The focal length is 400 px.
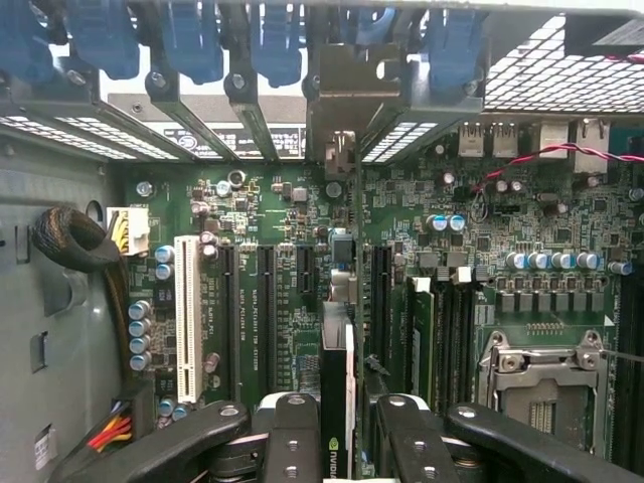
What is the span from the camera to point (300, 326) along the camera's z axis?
0.710ft

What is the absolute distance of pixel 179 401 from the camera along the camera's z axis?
7.96 inches

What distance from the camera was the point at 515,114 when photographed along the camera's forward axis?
0.181 metres

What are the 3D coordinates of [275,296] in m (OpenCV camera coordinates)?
(-0.025, 0.027, 0.214)

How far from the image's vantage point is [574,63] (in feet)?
0.402

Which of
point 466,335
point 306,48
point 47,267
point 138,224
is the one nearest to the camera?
point 306,48

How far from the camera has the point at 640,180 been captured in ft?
0.721

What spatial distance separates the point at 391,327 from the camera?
0.218m

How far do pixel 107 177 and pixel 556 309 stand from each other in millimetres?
251

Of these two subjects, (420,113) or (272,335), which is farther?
(272,335)

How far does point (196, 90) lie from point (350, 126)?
46mm

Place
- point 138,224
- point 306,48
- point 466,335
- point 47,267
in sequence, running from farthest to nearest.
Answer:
point 466,335 > point 138,224 > point 47,267 > point 306,48

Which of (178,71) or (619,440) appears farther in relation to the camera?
(619,440)

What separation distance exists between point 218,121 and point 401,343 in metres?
0.151

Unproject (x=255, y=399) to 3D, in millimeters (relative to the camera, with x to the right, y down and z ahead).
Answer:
(-36, 84, 217)

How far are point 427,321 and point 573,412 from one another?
112 millimetres

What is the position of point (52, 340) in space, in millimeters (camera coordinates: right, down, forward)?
(-110, 39, 161)

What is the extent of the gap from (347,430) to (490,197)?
5.97 inches

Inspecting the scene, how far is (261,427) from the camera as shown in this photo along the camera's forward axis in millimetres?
98

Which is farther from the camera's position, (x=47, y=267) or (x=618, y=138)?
(x=618, y=138)

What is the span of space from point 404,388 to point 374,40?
18.0cm

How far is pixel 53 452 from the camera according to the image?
6.33 inches

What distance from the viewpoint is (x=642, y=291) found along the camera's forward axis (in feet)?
0.725
